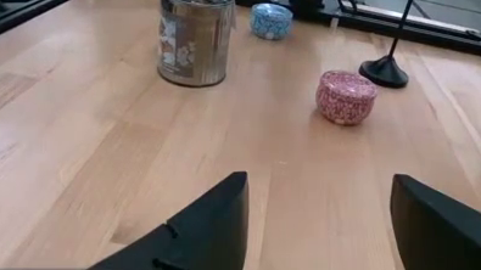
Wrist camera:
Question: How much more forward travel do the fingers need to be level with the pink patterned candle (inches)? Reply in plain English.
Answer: 11.5 in ahead.

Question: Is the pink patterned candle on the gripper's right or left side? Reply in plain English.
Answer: Right, as far as I can tell.

